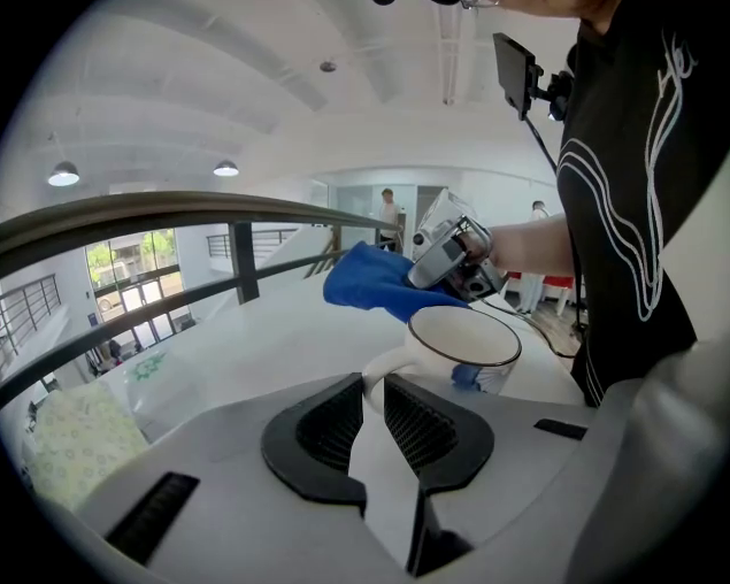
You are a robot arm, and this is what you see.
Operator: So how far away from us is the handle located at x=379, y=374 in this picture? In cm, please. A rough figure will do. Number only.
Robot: 10
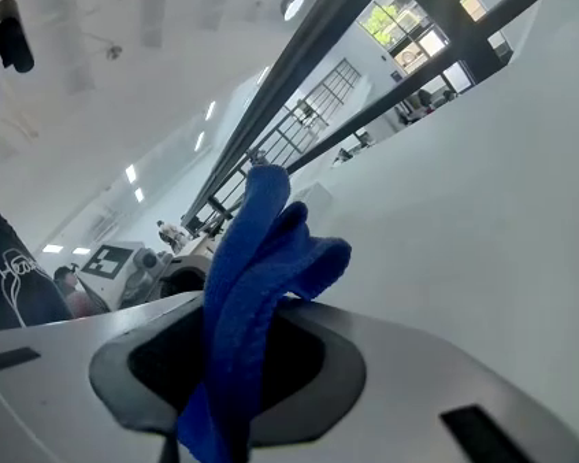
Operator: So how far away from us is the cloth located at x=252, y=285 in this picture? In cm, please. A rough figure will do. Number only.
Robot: 9
